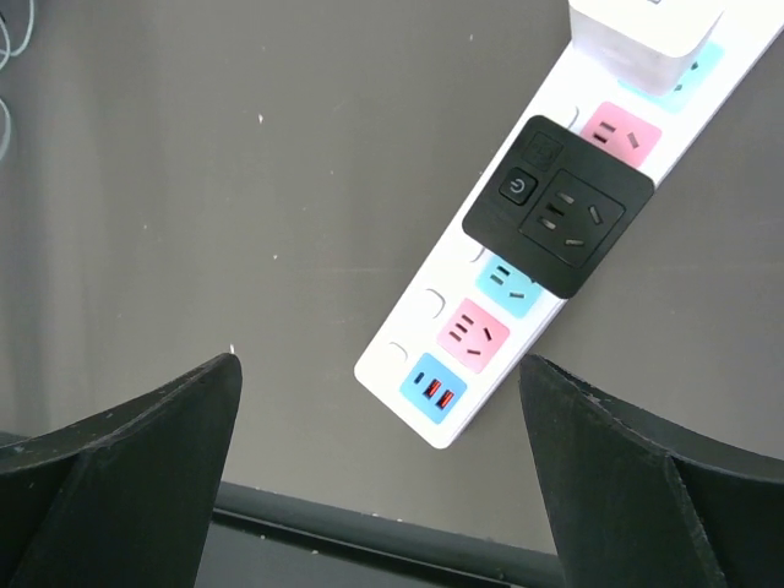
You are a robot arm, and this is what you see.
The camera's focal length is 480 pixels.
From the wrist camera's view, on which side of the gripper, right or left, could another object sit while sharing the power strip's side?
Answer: Right
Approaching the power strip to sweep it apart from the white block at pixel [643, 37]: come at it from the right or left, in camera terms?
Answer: Right
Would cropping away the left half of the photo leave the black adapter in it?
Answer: Yes
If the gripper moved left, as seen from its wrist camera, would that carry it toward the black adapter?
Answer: No
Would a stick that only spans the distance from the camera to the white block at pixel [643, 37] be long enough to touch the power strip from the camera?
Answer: No
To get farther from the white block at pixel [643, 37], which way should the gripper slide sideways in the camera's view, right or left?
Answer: Left
